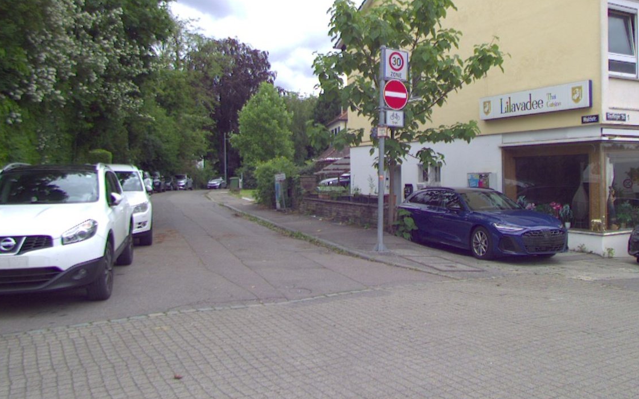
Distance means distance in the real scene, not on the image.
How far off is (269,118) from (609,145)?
33.9 meters

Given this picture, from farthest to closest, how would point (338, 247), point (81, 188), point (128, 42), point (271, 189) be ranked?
point (271, 189) > point (128, 42) > point (338, 247) > point (81, 188)

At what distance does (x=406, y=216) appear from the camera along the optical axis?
1366 centimetres

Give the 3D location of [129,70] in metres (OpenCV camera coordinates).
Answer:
(-4.79, -3.13, 14.38)

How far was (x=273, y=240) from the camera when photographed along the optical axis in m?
13.0

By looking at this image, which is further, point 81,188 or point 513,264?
point 513,264

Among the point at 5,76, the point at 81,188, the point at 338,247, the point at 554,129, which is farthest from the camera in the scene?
the point at 554,129

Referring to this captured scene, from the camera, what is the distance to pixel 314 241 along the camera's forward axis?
507 inches

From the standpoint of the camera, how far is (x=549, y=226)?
11.0 m

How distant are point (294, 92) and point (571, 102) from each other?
51.4 meters

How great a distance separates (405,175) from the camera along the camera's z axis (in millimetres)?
19362

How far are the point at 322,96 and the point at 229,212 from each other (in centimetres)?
915

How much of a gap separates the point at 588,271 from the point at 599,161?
3.82 metres

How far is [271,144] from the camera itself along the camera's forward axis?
4613 cm

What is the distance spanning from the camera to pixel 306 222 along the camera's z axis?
16.4 m

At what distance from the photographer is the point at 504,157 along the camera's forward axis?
15.3 metres

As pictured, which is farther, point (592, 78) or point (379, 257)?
point (592, 78)

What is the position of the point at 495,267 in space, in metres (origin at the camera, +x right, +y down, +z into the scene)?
(3.13, 1.15, 9.96)

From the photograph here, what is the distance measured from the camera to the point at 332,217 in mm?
17199

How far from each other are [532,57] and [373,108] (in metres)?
4.92

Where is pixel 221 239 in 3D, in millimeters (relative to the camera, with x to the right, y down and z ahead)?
(-2177, 848, 12736)

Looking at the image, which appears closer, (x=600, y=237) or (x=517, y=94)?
(x=600, y=237)

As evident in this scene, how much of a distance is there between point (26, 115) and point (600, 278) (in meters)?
11.1
